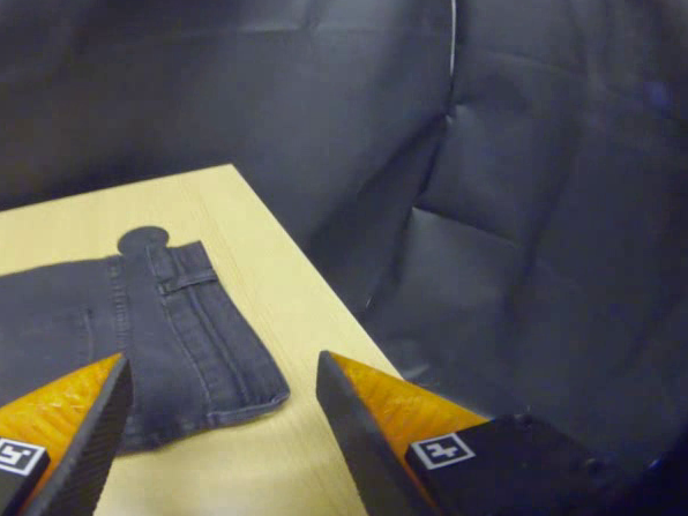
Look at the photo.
The distance of the spot at (150, 357) from the waist at (201, 341) is about 3.6 cm.
Looking through the camera, the waist at (201, 341) is about 22.7 cm away.
Of the spot at (290, 461) and the spot at (361, 315), the more remote from the camera is the spot at (361, 315).
Seen from the camera, the spot at (150, 357) lies at a depth of 21.0 cm.
The estimated depth of the spot at (449, 162) from the camera is 66.7 cm.
